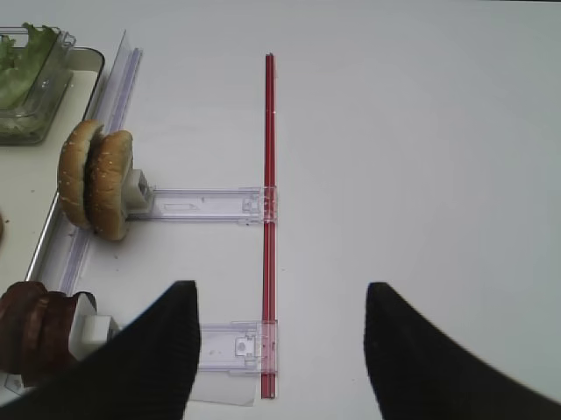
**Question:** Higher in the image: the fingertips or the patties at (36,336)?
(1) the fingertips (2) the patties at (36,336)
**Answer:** (1)

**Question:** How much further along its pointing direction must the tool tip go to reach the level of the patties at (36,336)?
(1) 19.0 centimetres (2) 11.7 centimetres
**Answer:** (2)

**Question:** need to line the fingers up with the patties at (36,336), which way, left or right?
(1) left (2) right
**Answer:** (1)

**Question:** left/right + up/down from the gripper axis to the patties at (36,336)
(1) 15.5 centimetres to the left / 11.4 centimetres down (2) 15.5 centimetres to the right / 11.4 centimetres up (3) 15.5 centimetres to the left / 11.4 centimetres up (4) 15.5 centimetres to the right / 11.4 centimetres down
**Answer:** (1)

